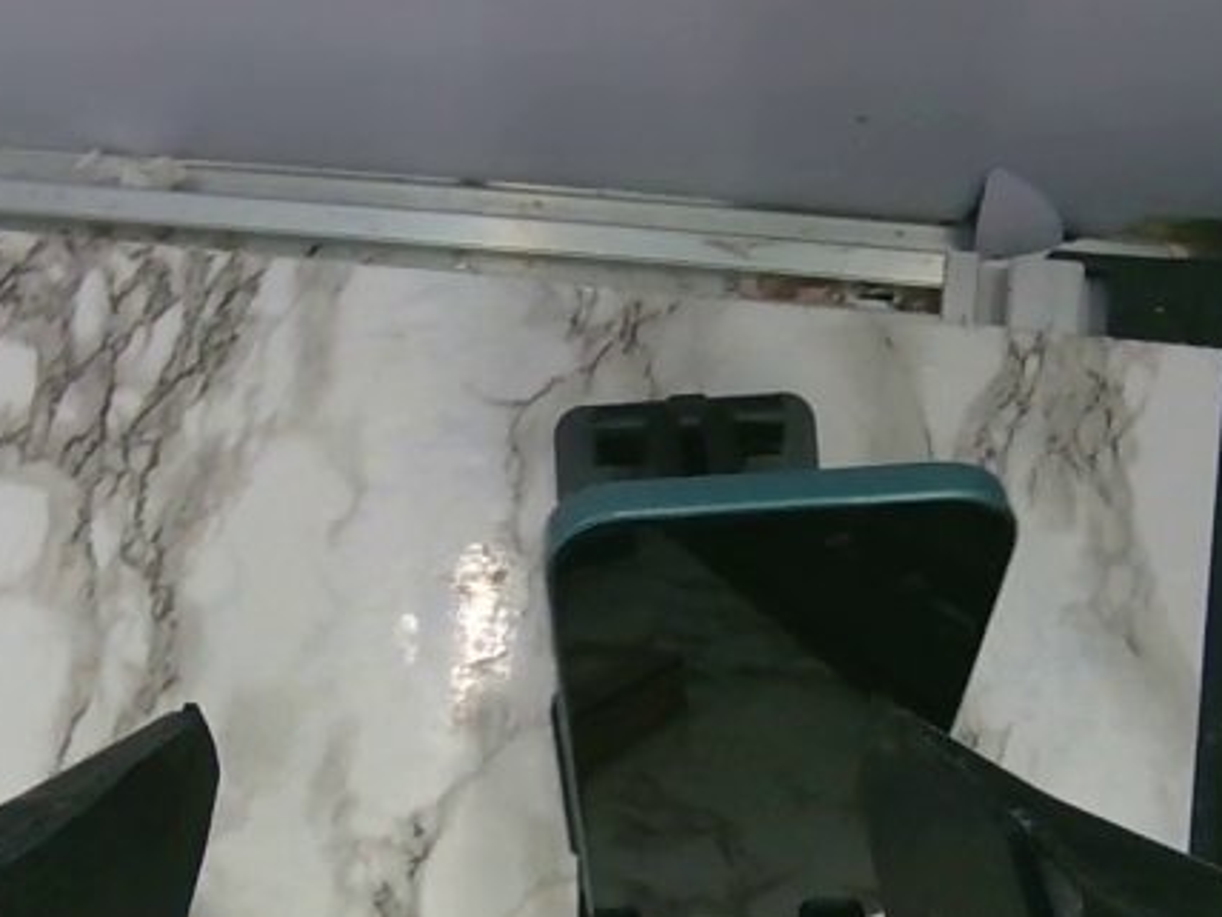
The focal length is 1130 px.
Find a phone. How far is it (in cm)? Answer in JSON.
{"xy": [735, 615], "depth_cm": 17.5}
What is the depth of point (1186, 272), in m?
0.323
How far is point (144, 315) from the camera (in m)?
0.316
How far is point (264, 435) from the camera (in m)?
0.312
